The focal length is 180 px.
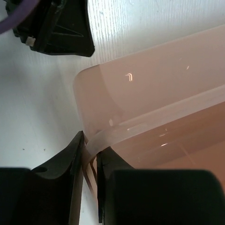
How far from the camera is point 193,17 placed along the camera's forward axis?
0.295 meters

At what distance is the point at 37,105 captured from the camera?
0.281 m

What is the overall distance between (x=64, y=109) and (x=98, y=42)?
0.118 meters

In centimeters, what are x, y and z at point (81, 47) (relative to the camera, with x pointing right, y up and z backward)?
(-3.7, 7.6, -21.3)

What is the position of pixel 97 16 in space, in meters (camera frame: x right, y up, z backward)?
(-0.021, 0.134, -0.257)

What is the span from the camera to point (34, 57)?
9.98 inches

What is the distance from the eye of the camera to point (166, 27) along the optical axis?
290 millimetres

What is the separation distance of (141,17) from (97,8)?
0.068 metres

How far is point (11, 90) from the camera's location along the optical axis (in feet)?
0.859

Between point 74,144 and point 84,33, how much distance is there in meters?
0.141

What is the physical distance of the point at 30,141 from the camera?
301 millimetres

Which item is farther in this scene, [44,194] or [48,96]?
[48,96]

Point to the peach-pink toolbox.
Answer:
[174,108]

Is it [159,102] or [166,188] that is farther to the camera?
[159,102]

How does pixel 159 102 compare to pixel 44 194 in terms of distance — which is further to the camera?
pixel 159 102

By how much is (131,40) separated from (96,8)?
0.070m

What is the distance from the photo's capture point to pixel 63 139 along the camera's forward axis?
316 mm

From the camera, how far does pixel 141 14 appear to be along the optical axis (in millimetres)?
272
